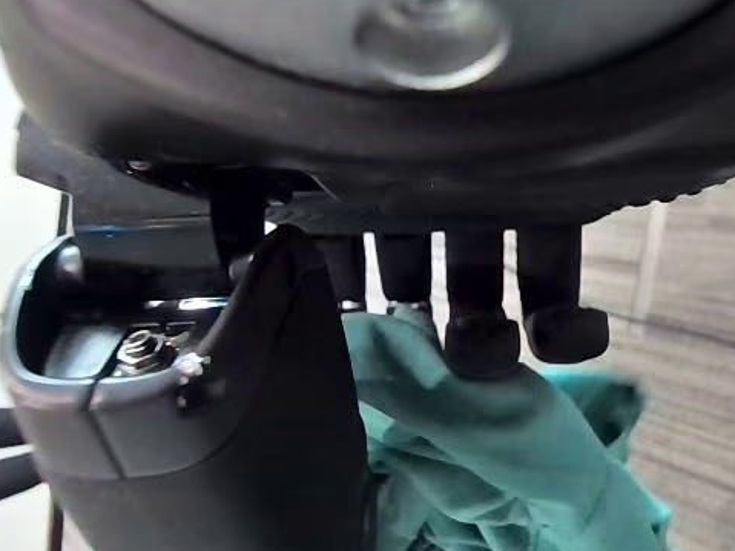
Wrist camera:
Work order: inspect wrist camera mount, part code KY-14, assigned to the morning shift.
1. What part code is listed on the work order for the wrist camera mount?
The part code listed is KY-14.
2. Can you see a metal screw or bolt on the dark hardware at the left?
Yes, a shiny metal fastener is visible in the dark hardware at the left.
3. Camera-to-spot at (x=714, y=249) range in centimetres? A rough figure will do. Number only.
60
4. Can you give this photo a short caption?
Robot hand over crumpled teal fabric
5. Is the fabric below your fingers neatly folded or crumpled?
The fabric is crumpled, with loose folds and creases.
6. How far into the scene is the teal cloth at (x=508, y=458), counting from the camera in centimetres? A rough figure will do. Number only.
10
